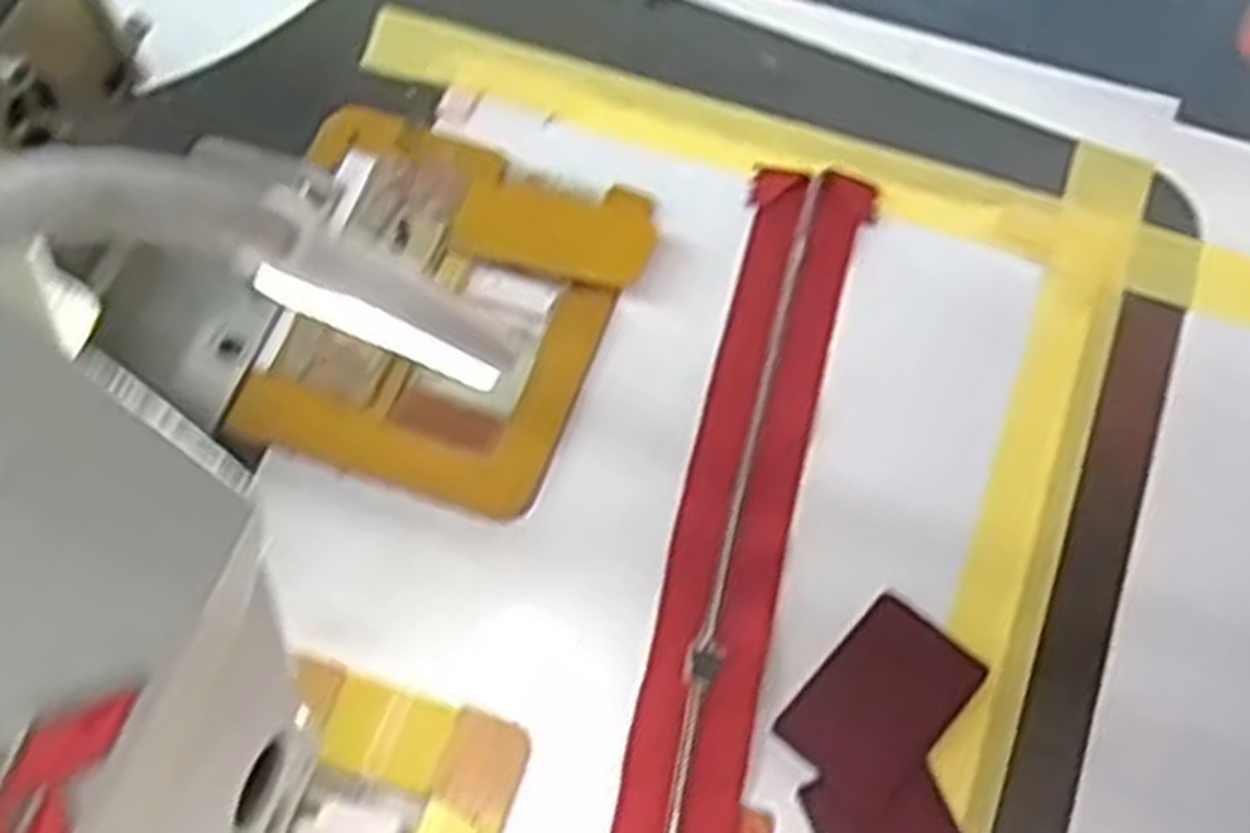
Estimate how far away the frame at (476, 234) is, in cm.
40.9
